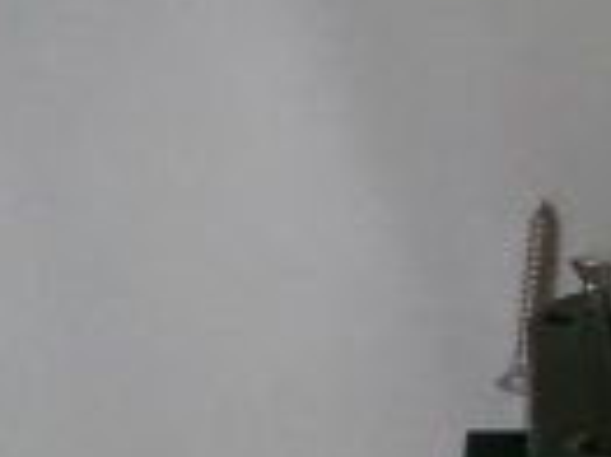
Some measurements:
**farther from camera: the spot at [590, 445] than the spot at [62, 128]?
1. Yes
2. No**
2. No

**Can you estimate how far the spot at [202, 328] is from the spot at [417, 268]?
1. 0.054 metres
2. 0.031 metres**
2. 0.031 metres

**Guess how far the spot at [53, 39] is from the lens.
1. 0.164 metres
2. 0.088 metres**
1. 0.164 metres

